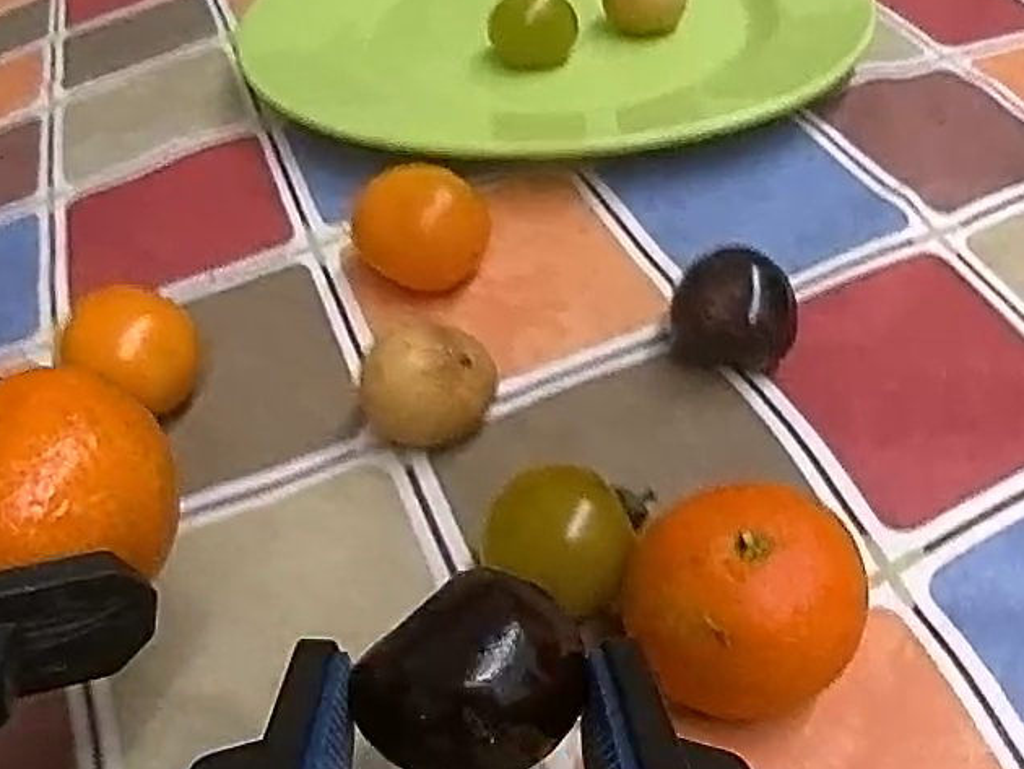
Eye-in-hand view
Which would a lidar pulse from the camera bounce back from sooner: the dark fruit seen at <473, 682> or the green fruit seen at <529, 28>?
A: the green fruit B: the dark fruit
B
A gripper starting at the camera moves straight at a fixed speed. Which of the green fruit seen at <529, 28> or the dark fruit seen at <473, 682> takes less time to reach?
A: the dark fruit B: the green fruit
A
